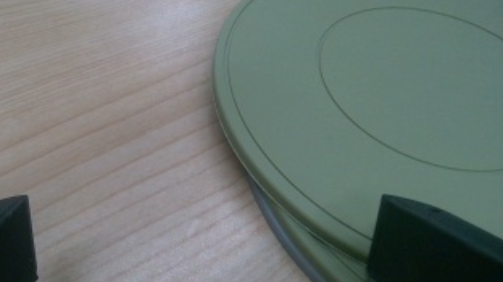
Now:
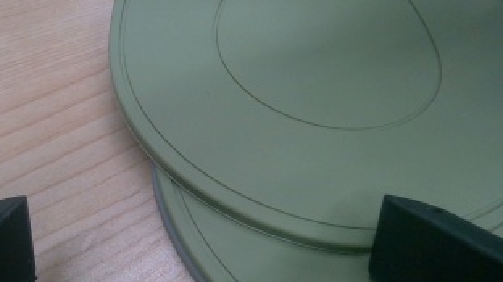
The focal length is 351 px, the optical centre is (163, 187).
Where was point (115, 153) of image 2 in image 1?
[207, 147]
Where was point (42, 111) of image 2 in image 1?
[133, 107]
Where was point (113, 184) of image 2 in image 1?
[209, 176]
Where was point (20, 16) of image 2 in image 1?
[100, 19]
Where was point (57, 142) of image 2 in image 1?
[151, 136]
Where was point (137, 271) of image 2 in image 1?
[242, 256]
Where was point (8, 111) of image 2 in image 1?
[101, 107]
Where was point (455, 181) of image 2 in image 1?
out of view
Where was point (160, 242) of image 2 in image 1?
[260, 230]
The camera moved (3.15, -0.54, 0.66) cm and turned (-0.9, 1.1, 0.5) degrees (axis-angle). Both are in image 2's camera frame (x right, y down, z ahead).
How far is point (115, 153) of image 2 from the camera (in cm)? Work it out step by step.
Same point in image 1: (207, 147)
Lens distortion: small
With the camera's turn undone = (207, 147) rotated by (0.9, -1.1, -0.5) degrees = (200, 141)
Disparity in x = 200 - 115 = 85 px
Pixels from centre = 200 - 163 = 37 px
Depth = (focal length * move right - pixels from centre * move ahead) / disparity = (351 * 3.15 - 37 * 0.66) / 85 = (1105.65 - 24.42) / 85 = 1081.23 / 85 = 12.7 cm
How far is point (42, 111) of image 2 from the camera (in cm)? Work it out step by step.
Same point in image 1: (133, 107)
Lens distortion: small
With the camera's turn undone = (133, 107) rotated by (0.9, -1.1, -0.5) degrees = (125, 101)
Disparity in x = 125 - 42 = 83 px
Pixels from centre = 125 - 163 = -38 px
Depth = (focal length * move right - pixels from centre * move ahead) / disparity = (351 * 3.15 - (-38) * 0.66) / 83 = (1105.65 - (-25.08)) / 83 = 1130.73 / 83 = 13.6 cm
